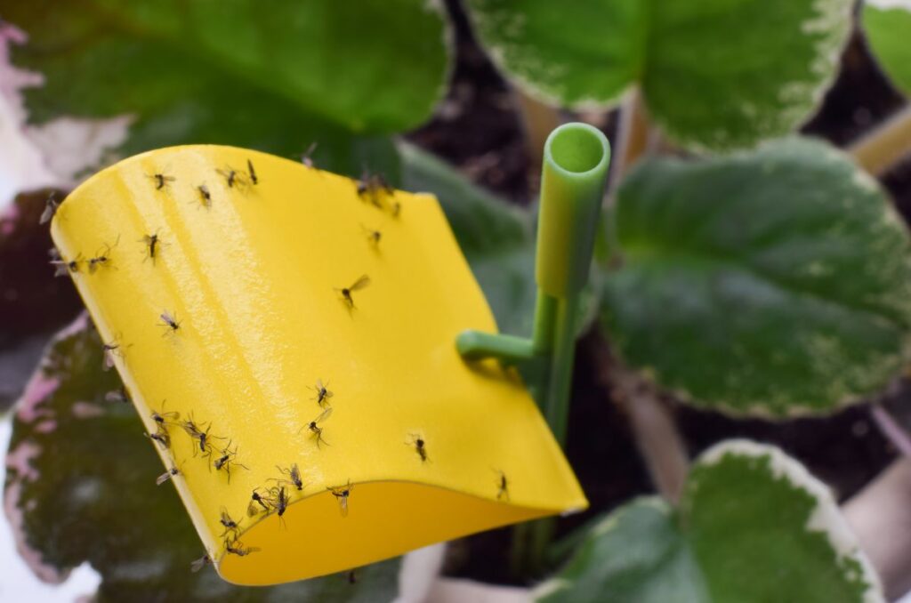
Prompt: how wide the yellow sticky trap @ (300, 335) is?
Response: 0.062 m

